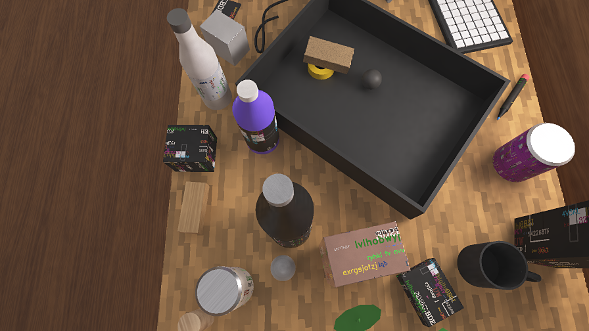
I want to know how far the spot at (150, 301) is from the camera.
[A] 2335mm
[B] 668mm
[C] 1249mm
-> C
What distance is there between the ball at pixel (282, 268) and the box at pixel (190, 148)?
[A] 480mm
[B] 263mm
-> B
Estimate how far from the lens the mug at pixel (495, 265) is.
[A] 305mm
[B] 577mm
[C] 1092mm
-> B
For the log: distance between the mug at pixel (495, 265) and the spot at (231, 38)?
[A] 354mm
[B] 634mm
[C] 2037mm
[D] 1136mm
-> B
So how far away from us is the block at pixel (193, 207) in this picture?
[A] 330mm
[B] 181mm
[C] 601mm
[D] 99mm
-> C
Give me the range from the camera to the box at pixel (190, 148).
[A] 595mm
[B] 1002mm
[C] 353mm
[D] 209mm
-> A
